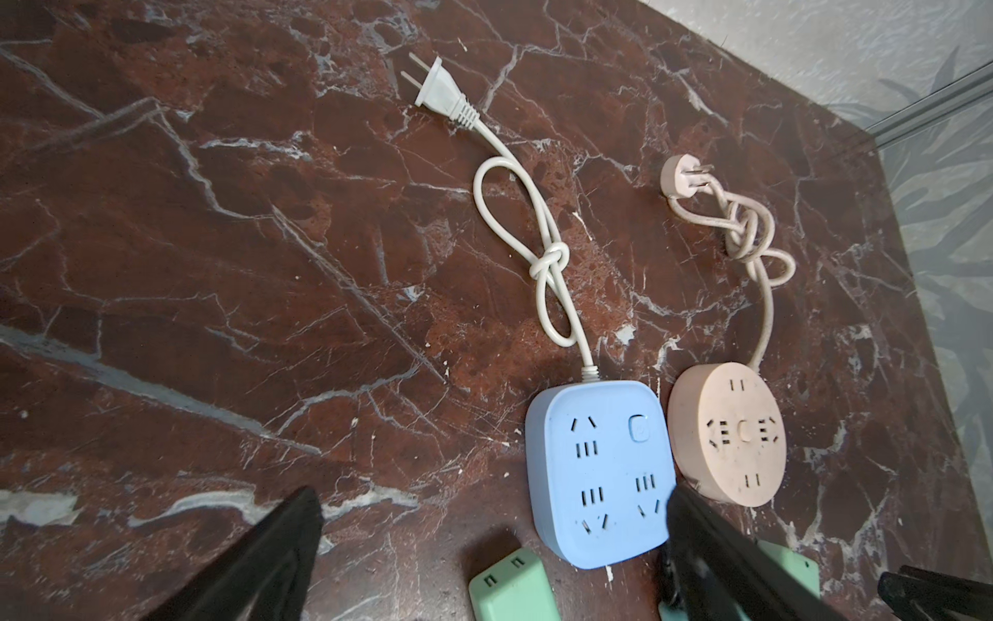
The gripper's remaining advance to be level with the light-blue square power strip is 8.9 centimeters.
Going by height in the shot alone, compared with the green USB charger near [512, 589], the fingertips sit higher.
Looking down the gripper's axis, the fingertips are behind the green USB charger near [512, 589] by 4.2 centimeters.
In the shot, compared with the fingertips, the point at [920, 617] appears lower.
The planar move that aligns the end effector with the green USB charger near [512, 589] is 1.1 centimeters to the right and 12.1 centimeters down.
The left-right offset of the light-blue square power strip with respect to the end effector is 6.8 centimeters to the right.
